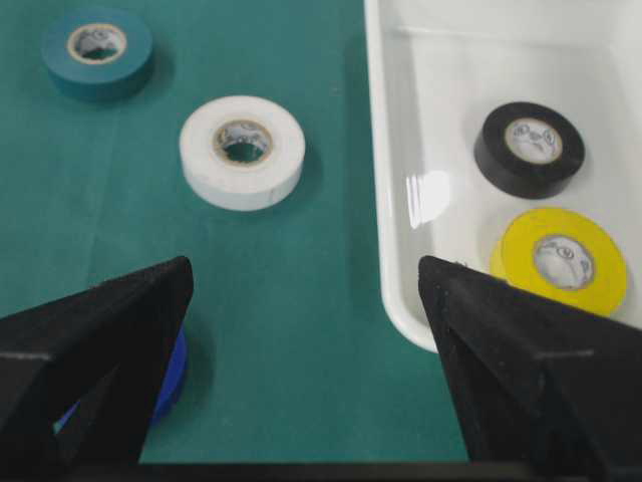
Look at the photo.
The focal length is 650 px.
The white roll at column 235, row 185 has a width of 7.4 cm.
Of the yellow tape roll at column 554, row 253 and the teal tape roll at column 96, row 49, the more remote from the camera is the teal tape roll.
